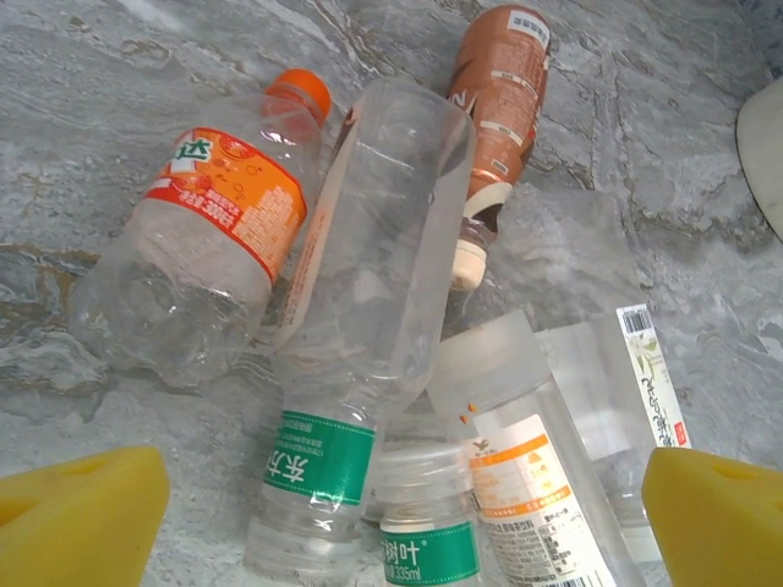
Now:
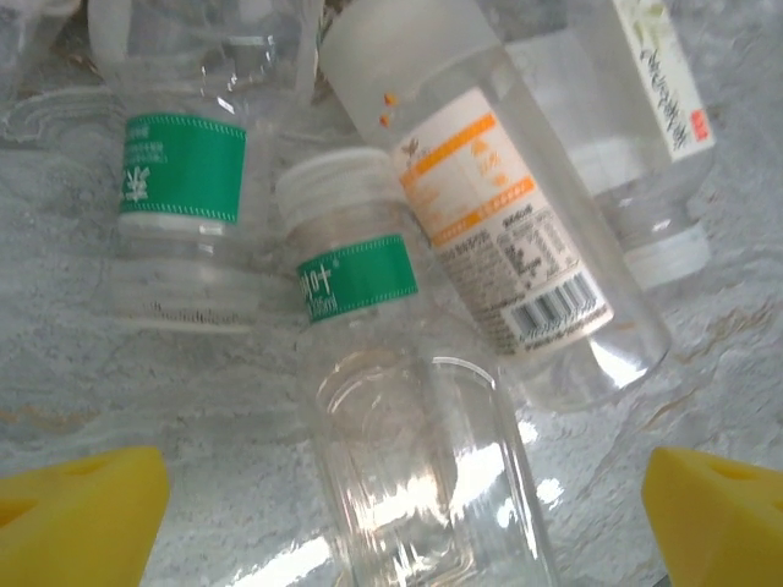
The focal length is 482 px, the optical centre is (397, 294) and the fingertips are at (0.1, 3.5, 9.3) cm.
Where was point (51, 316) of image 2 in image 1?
[173, 541]
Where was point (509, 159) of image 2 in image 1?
[555, 471]
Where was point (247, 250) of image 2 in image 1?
[357, 521]
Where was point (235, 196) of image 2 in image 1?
[361, 485]
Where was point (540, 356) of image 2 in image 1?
out of view
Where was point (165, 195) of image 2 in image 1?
[316, 482]
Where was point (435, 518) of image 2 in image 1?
out of view
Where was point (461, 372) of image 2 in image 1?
out of view
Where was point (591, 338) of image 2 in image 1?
out of view
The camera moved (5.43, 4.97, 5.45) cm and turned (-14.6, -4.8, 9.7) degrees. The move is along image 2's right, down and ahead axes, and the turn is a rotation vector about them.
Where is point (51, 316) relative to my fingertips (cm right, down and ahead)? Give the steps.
Same point in image 1: (173, 541)
Lens distortion: small
With the camera's turn undone = (173, 541) rotated by (14.6, 4.8, -9.7) degrees = (268, 423)
Shift in x = 268 - 51 = 217 px
Pixels from centre = 268 - 397 = -129 px
Depth = (focal length * move right - pixels from centre * move ahead) / shift = (482 * 5.43 - (-129) * 5.45) / 217 = (2617.26 - (-703.05)) / 217 = 3320.31 / 217 = 15.3 cm
Right of the camera = (x - centre x) * depth / focal length = (51 - 397) * 15.3 / 482 = -11.0 cm
Down from the camera = (y - centre y) * depth / focal length = (316 - 294) * 15.3 / 482 = 0.7 cm
Offset = (right, down, depth) - fingertips = (-11.0, 0.7, 15.3) - (0.1, 3.5, 9.3) = (-11.1, -2.8, 6.0) cm
If I closed now, would that point be between the fingertips? no
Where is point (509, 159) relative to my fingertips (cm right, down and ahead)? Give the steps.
Same point in image 1: (555, 471)
Lens distortion: small
With the camera's turn undone = (555, 471) rotated by (14.6, 4.8, -9.7) degrees = (609, 314)
Shift in y = 314 - 159 = 155 px
Pixels from centre = 314 - 294 = 20 px
Depth = (focal length * move down - pixels from centre * move ahead) / shift = (482 * 4.97 - 20 * 5.45) / 155 = (2395.54 - 109) / 155 = 2286.54 / 155 = 14.8 cm
Right of the camera = (x - centre x) * depth / focal length = (509 - 397) * 14.8 / 482 = 3.4 cm
Down from the camera = (y - centre y) * depth / focal length = (159 - 294) * 14.8 / 482 = -4.1 cm
Offset = (right, down, depth) - fingertips = (3.4, -4.1, 14.8) - (0.1, 3.5, 9.3) = (3.3, -7.6, 5.5) cm
If I closed now, would that point be between the fingertips? no
